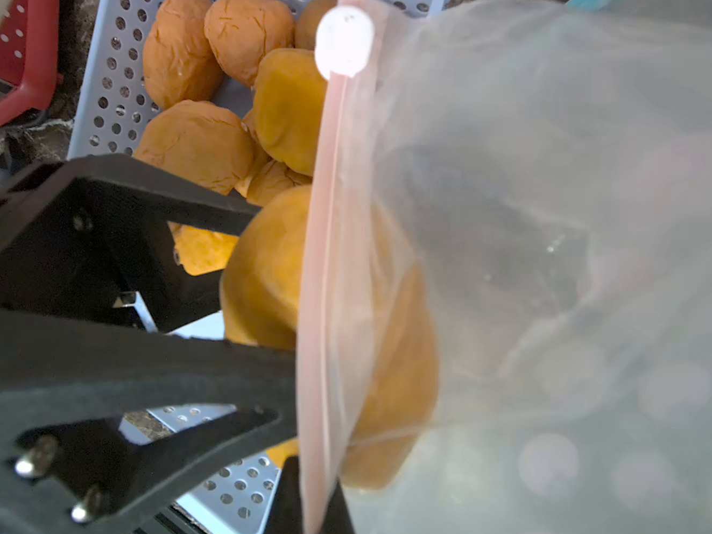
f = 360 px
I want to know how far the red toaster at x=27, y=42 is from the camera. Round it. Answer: 13 in
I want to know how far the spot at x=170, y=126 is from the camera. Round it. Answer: 8 in
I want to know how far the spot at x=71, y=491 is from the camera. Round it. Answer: 3 in
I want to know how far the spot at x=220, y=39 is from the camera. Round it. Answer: 10 in
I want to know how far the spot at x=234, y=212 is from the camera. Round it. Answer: 5 in
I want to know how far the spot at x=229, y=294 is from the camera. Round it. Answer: 4 in
